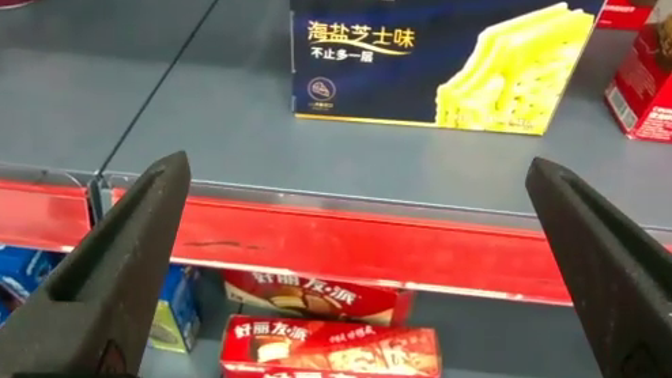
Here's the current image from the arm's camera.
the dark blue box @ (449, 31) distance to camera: 24.0 cm
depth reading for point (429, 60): 25.3 cm
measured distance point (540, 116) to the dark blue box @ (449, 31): 8.2 cm
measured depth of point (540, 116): 27.2 cm
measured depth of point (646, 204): 24.6 cm
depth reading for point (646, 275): 8.3 cm
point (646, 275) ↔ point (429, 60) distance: 19.2 cm
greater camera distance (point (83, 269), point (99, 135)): point (99, 135)
